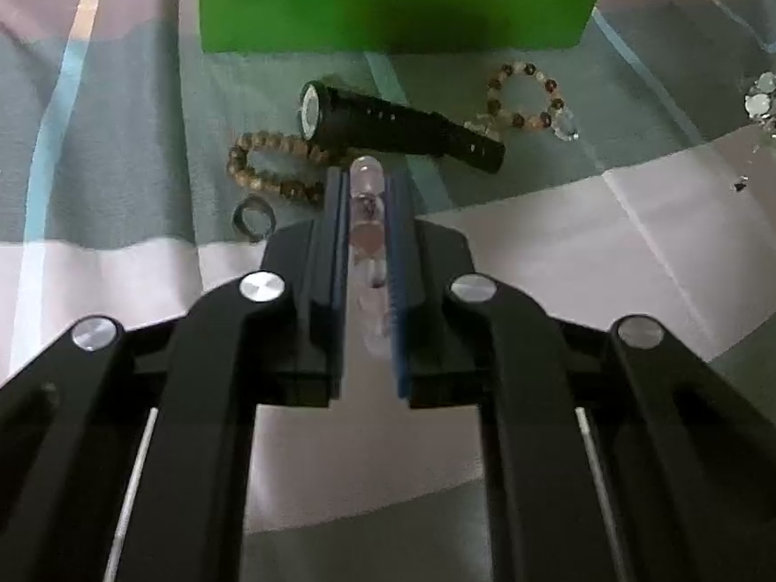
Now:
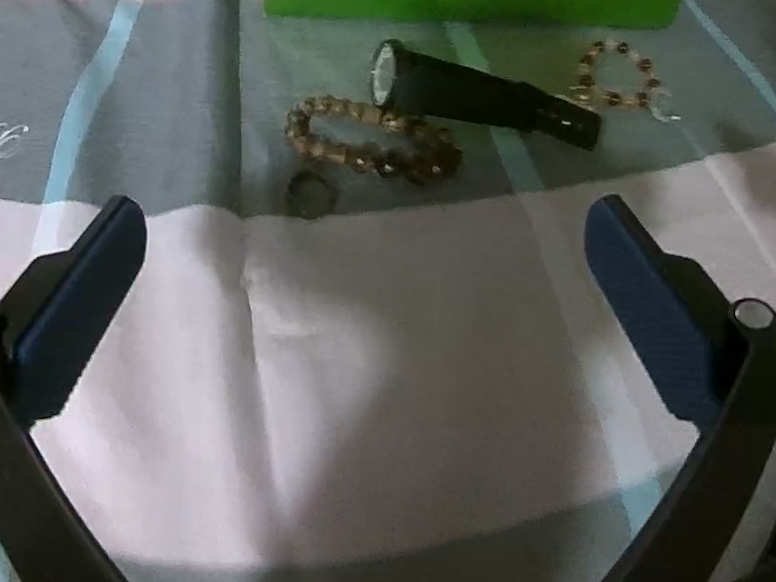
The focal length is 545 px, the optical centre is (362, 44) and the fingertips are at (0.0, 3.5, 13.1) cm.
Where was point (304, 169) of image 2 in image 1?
[246, 197]
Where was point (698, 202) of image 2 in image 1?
[596, 215]
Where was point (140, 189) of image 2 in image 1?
[107, 225]
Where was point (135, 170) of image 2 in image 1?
[100, 207]
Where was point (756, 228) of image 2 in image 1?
[652, 237]
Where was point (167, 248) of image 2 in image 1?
[136, 277]
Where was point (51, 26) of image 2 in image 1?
[8, 68]
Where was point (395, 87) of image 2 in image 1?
[320, 123]
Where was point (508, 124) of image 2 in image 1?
[421, 152]
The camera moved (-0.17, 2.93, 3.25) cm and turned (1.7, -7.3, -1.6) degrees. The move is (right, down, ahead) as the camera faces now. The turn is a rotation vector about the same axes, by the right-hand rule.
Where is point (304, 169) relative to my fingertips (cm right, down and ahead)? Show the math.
Match in image 1: (246, 197)
Lens distortion: too large to triangulate
Depth by eye ≈ 22.1 cm
Right of the camera = (x - centre x) × depth / focal length = (304 - 362) × 22.1 / 545 = -2.4 cm
Down from the camera = (y - centre y) × depth / focal length = (169 - 44) × 22.1 / 545 = 5.1 cm
Offset = (right, down, depth) - fingertips = (-2.4, 5.1, 22.1) - (0.0, 3.5, 13.1) = (-2.4, 1.6, 9.0) cm
If I closed now, would that point be between the fingertips? no
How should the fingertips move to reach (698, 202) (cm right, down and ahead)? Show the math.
Match in image 1: (596, 215)
Lens distortion: too large to triangulate
Depth by eye ≈ 21.7 cm
Right of the camera ≈ 16.1 cm
Down from the camera ≈ 7.6 cm
Offset = (right, down, depth) - fingertips = (16.1, 7.6, 21.7) - (0.0, 3.5, 13.1) = (16.1, 4.1, 8.6) cm
If I closed now, would that point be between the fingertips? no
